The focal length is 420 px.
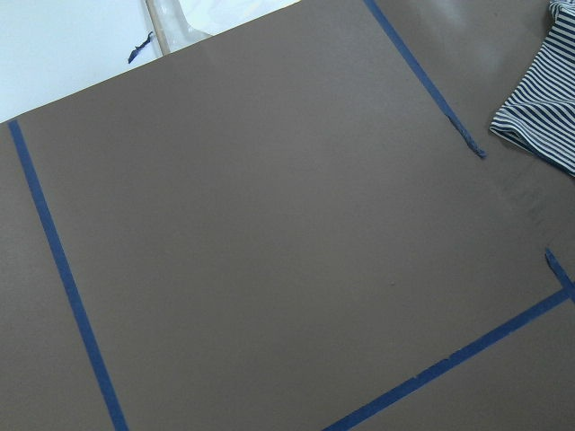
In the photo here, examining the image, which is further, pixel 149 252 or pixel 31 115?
pixel 31 115

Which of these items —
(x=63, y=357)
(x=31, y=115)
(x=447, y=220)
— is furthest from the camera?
(x=31, y=115)

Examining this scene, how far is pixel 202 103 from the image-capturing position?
43.3 centimetres

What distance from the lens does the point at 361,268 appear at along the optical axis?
385 millimetres

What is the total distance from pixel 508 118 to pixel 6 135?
0.508 metres

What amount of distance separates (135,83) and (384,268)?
0.316 meters

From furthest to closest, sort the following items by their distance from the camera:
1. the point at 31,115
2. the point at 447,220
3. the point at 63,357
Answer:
the point at 31,115
the point at 447,220
the point at 63,357

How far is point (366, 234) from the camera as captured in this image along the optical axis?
15.54 inches

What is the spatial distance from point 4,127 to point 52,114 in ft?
0.161

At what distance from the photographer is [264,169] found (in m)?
0.413

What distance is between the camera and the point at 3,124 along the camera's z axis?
424 millimetres

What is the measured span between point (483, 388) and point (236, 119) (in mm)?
338

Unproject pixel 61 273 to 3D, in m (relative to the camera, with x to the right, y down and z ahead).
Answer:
(-0.206, 0.051, 0.380)

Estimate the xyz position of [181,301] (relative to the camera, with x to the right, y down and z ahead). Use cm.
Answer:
(-9.5, 7.5, 37.5)

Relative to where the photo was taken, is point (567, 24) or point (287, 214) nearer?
point (287, 214)

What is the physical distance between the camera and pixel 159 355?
0.361 metres

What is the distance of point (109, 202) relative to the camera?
40.1 cm

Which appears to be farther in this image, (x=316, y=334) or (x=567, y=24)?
(x=567, y=24)

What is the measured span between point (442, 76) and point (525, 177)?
5.32 inches

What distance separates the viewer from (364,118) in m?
0.430

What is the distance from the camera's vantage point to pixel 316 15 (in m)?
0.467

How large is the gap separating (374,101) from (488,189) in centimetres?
14.4

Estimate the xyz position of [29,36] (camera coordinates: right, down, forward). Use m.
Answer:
(-0.354, -0.249, 0.569)
